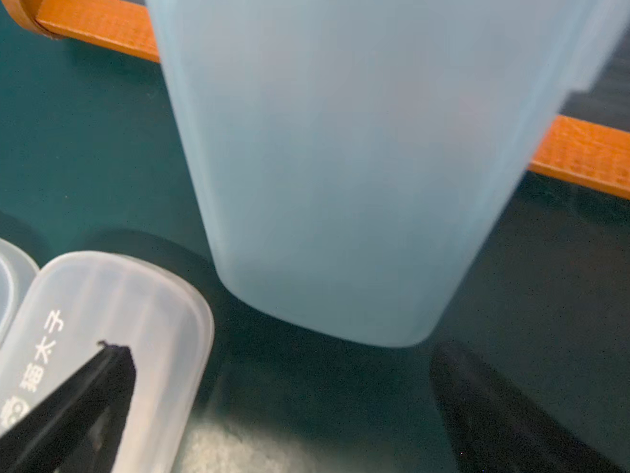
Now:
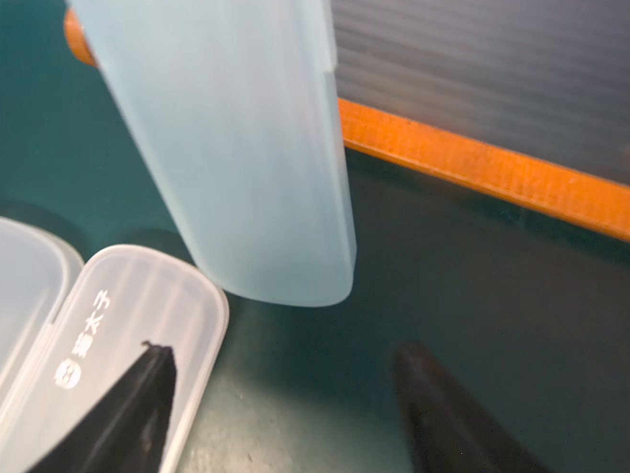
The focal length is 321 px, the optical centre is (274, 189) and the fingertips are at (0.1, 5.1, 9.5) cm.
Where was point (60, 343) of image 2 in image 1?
[7, 375]
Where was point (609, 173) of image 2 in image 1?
out of view
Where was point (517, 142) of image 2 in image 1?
[577, 105]
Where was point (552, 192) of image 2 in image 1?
[622, 166]
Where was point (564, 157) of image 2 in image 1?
out of view
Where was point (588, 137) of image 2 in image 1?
out of view
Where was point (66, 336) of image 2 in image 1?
[13, 366]
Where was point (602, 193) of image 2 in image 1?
out of view
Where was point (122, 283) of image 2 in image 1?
[81, 299]
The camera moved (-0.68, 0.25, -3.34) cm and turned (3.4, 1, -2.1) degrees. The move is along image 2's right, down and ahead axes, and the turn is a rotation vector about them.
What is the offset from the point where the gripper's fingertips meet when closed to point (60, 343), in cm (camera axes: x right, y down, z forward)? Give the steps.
In image 1: (7, 375)
Lens distortion: small
Corrected for the turn = (7, 375) rotated by (-3.4, -1, 2.1) degrees = (-20, 394)
Disparity in x = -20 - 60 = -80 px
Pixels from centre = -20 - 274 = -294 px
Depth = (focal length · move right - pixels from centre · move ahead) / disparity = (321 · (-0.68) - (-294) · (-3.34)) / (-80) = (-218.28 - 981.96) / (-80) = -1200.24 / (-80) = 15.0 cm
Right of the camera ≈ -10.0 cm
Down from the camera ≈ 6.7 cm
From the fingertips = (right, down, depth) - fingertips = (-10.0, 6.7, 15.0) - (0.1, 5.1, 9.5) = (-10.1, 1.6, 5.5) cm
Would closing now pinch that exact spot? no
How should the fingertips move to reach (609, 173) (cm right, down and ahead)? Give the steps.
In image 1: out of view, so can't triangulate
Depth ≈ 16.9 cm
Right of the camera = (x - centre x) · depth / focal length = (609 - 274) · 16.9 / 321 = 17.6 cm
Down from the camera = (y - centre y) · depth / focal length = (173 - 189) · 16.9 / 321 = -0.8 cm
From the fingertips = (right, down, depth) - fingertips = (17.6, -0.8, 16.9) - (0.1, 5.1, 9.5) = (17.5, -5.9, 7.4) cm
Would closing now pinch that exact spot? no
